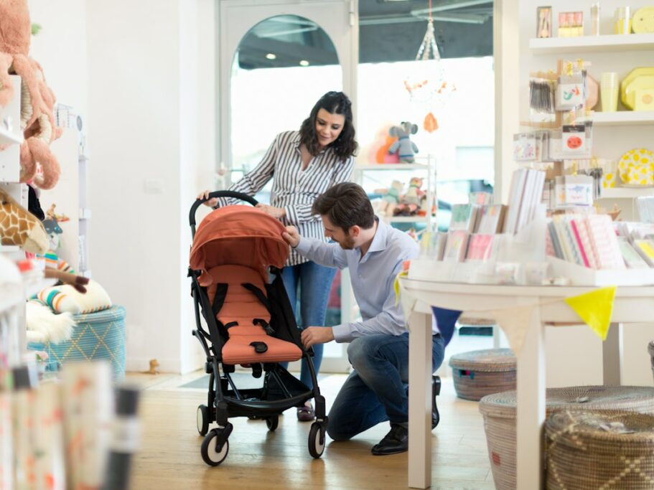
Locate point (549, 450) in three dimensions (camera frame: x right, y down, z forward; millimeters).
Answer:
(555, 512, 2070)

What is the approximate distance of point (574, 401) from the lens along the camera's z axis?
2.44 metres

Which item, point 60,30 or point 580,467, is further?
point 60,30

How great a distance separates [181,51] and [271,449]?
2.64m

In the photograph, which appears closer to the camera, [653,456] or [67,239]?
[653,456]

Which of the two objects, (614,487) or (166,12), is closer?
(614,487)

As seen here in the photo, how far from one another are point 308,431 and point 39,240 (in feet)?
4.71

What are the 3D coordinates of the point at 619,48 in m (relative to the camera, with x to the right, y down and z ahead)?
(1.42, -0.96, 4.03)

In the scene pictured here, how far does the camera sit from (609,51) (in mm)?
4080

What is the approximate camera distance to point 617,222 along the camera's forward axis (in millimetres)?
2371

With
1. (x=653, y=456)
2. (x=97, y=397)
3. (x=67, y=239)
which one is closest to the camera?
(x=97, y=397)

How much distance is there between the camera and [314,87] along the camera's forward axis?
5098mm

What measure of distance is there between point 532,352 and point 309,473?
1.09m

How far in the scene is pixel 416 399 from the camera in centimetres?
254

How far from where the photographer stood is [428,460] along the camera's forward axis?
8.50ft

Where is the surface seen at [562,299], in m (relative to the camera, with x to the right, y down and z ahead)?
(0.55, 0.13, 1.95)

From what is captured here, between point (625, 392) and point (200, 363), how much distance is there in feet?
10.2

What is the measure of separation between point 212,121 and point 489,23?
1.77 metres

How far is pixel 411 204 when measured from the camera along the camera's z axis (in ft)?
15.6

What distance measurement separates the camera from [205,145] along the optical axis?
5135mm

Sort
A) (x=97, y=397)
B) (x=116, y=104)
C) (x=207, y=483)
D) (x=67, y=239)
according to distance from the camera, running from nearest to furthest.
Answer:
(x=97, y=397) < (x=207, y=483) < (x=67, y=239) < (x=116, y=104)

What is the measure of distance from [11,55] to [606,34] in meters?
2.79

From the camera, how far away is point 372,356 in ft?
9.83
